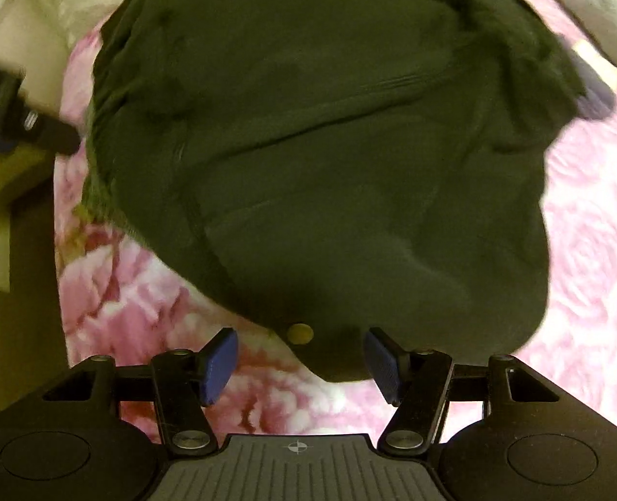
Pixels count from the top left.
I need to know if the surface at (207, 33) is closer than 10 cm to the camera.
no
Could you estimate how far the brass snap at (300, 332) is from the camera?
21.6 cm
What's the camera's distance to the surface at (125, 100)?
19.8 cm
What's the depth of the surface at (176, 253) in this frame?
20.4 cm
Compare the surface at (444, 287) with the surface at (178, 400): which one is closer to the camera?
the surface at (178, 400)
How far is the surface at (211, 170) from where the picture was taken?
20.0 cm
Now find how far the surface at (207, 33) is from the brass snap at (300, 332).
19.6 cm
